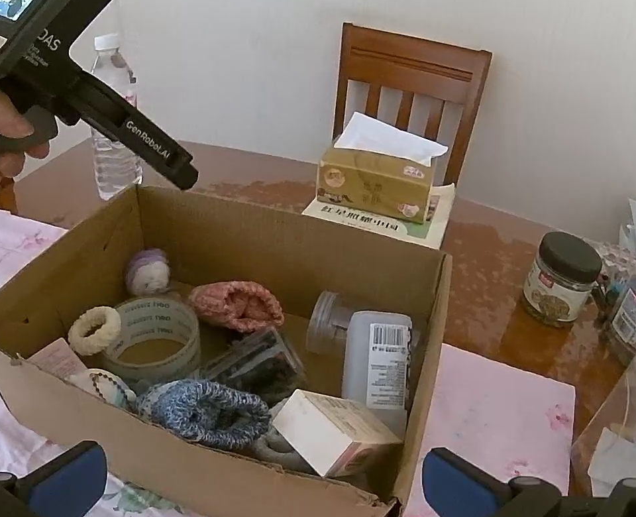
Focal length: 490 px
### In this picture, how far from the camera is the white bottle at <378, 360>?
about 0.307 m

### Check whether the box at <177, 479> lies at a greater depth than the surface at <600, 120>. True or false?
false

### Could you estimate how far the surface at <123, 10> is from the camera?
about 1.373 m

